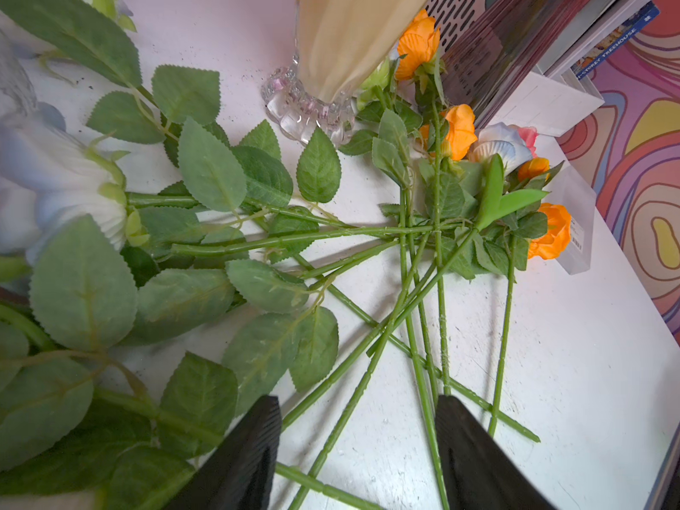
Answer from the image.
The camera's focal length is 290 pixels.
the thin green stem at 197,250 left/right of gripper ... left
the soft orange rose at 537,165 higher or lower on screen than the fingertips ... higher
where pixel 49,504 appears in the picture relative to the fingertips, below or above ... below
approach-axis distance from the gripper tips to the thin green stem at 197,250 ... 8.8 cm
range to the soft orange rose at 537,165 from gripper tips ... 36.4 cm
